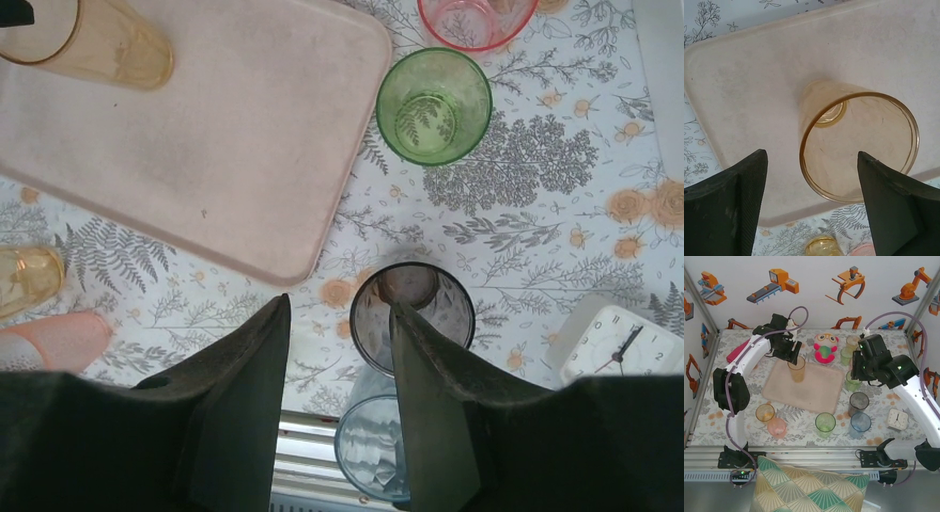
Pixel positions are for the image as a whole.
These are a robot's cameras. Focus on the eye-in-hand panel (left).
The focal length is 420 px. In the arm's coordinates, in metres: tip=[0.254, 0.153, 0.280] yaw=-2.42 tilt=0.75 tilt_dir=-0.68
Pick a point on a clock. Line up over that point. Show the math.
Clock: at (626, 346)
Going straight down, the gripper lands at: (384, 239)
Gap right in the image ≈ 0.215 m
Gap up in the image ≈ -0.088 m
Image right, in the arm's axes = (cos(yaw), sin(yaw)) = (cos(-2.42), sin(-2.42)) = (-0.751, -0.661)
Image up, in the arm's axes = (-sin(yaw), cos(yaw)) = (0.661, -0.751)
Move = gap right × image right + gap up × image up = 0.215 × (-0.751, -0.661) + (-0.088) × (0.661, -0.751) = (-0.220, -0.076) m
New position = tip + move = (0.254, 0.153) + (-0.220, -0.076) = (0.034, 0.077) m
Length of the move = √((-0.220)² + (-0.076)²) = 0.233 m
Lined up to begin with (within 0.02 m)? 0.233 ≥ 0.02, so no
